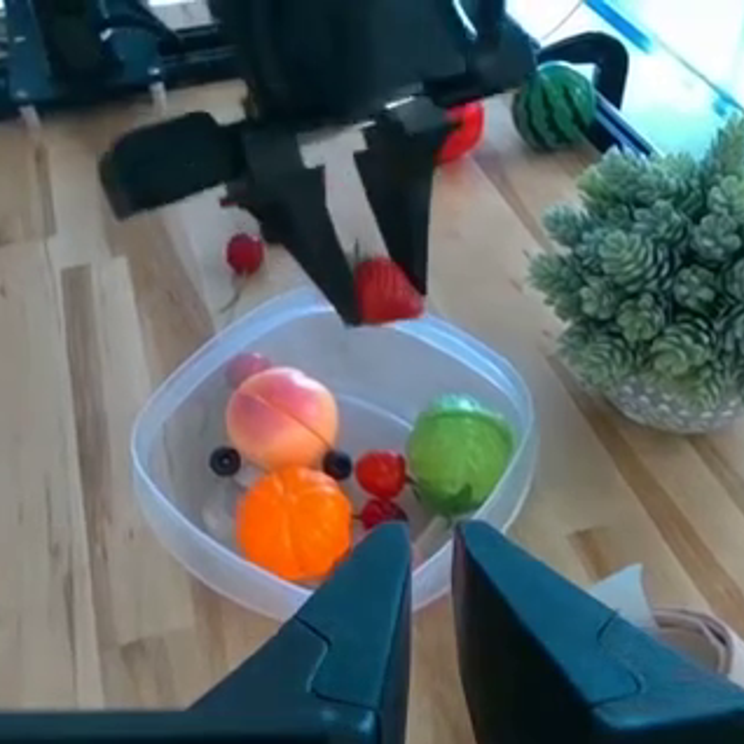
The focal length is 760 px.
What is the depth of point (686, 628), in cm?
35.3
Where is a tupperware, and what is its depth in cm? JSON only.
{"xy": [167, 410], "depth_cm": 42.3}
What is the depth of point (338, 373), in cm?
46.4
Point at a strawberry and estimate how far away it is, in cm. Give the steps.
Pixel: (389, 291)
Opposite edges: (382, 257), (392, 321)
Size in pixels = √((392 − 382)² + (321 − 257)²) = 65 px
True size ≈ 3.1 cm
Depth = focal length × true size / size in pixels = 760 × 3.1 / 65 = 36.2 cm
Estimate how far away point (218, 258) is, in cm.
54.4
